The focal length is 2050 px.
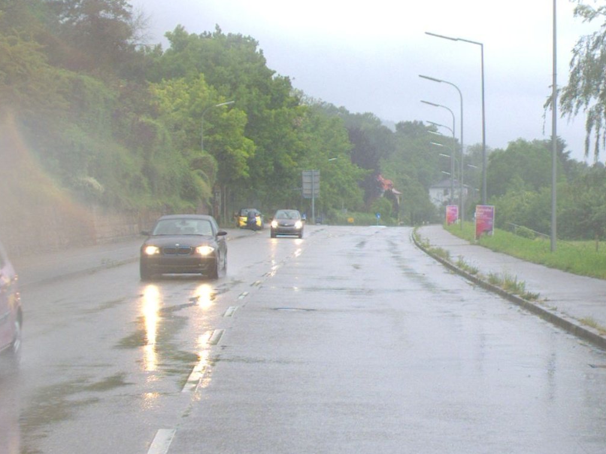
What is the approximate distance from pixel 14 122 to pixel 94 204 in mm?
23563

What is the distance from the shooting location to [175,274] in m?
46.7

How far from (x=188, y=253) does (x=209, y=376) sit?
86.0 ft

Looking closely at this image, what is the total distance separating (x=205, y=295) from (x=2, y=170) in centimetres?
1161

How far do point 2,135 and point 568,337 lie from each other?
22.4 meters

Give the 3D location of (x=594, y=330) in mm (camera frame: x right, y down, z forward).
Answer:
(3783, 1336, 26561)

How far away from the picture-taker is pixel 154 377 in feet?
62.5

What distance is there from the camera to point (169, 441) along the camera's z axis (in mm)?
14106

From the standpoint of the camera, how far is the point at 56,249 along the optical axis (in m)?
60.5

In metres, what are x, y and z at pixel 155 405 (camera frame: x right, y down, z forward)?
(-1.16, 1.40, 16.19)

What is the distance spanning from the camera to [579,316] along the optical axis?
93.5 ft

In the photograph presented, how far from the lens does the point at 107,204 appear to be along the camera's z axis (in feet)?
245

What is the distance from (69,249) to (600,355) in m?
41.1

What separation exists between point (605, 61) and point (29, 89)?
1412 inches

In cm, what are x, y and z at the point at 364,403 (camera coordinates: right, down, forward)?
(50, 142, 1658)

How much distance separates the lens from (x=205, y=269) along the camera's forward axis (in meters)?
45.4

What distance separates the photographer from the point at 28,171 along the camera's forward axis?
182 ft

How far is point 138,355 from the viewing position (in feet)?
70.5
